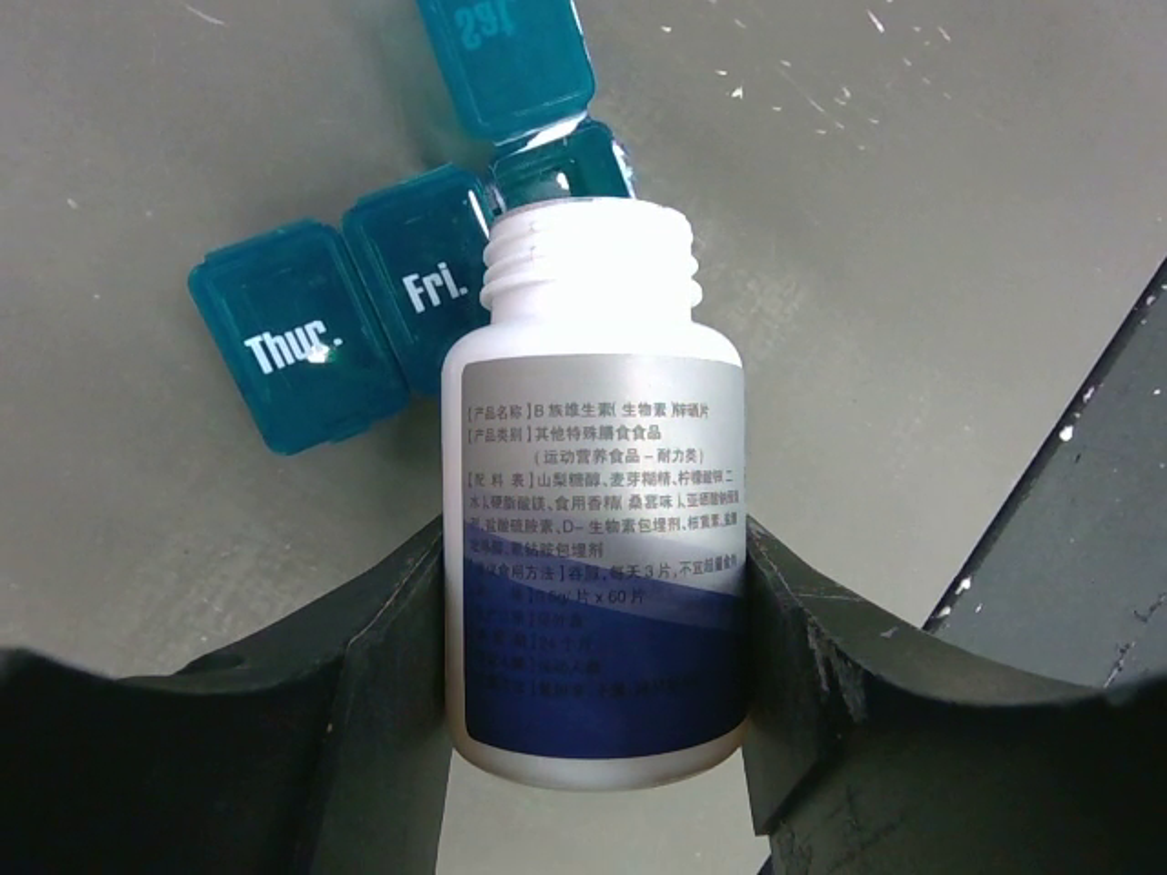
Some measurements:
1. Need to know how long the white bottle @ 593,405 is before moving on.
83 mm
2. How much jaw opening does the white bottle @ 593,405 require?
45 mm
3. Can you tell how far the white bottle @ 593,405 is from the camera?
98 mm
